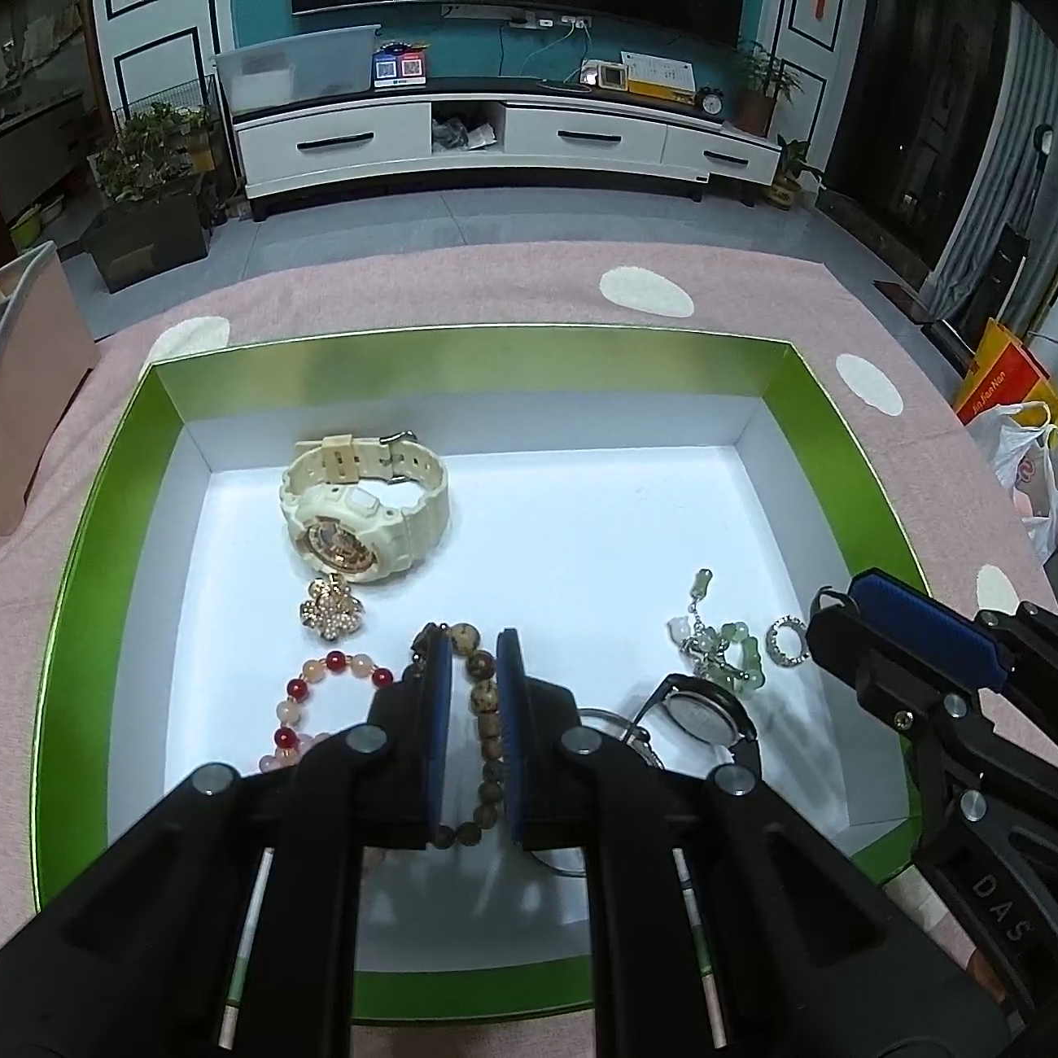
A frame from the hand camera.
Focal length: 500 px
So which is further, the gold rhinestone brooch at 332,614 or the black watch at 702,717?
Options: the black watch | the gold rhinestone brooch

the gold rhinestone brooch

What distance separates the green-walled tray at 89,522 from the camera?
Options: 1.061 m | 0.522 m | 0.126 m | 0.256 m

0.126 m

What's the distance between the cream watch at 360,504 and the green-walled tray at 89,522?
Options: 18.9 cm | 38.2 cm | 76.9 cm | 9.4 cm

9.4 cm

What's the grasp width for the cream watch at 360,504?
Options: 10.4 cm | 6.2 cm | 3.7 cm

6.2 cm

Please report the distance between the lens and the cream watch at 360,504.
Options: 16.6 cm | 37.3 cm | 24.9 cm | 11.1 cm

16.6 cm

